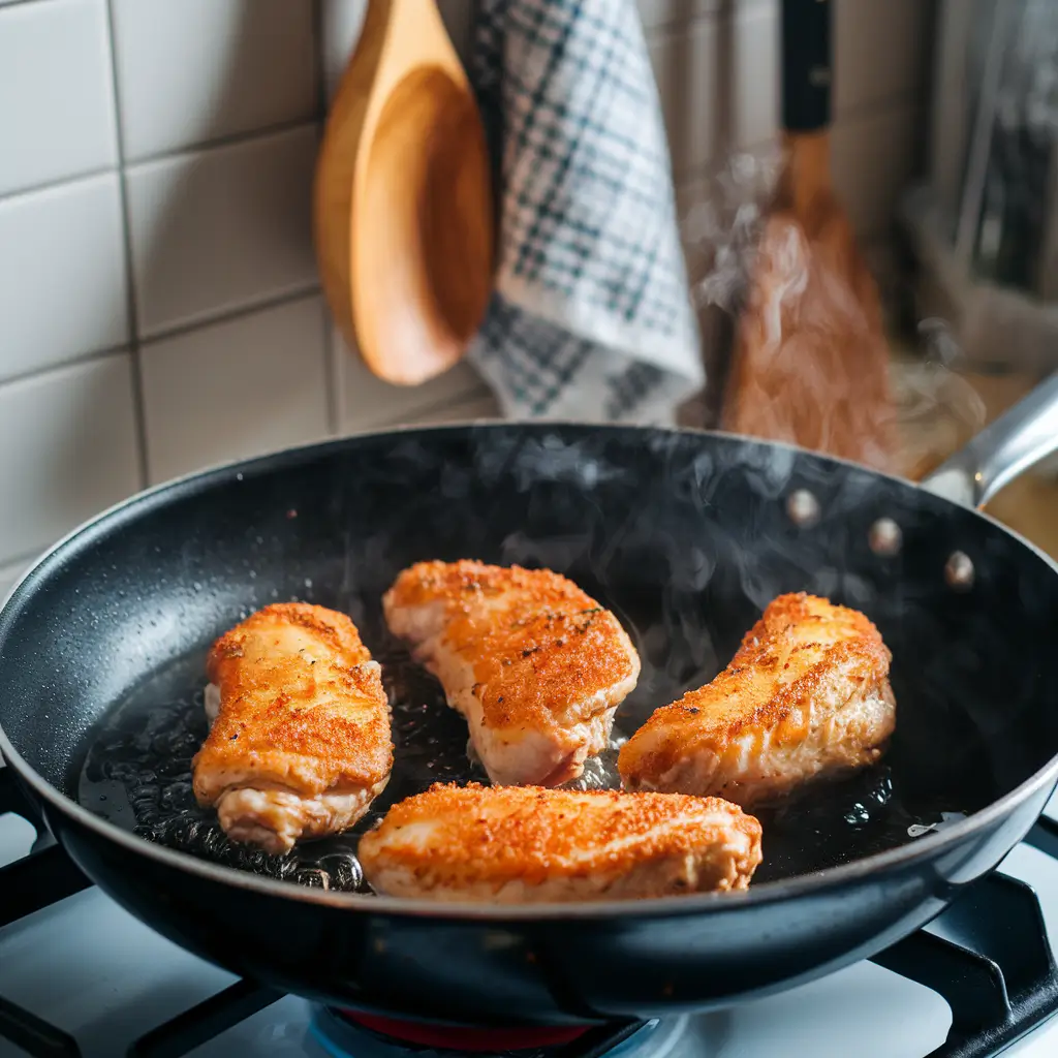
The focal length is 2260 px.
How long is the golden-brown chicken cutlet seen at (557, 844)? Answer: around 11.0 cm
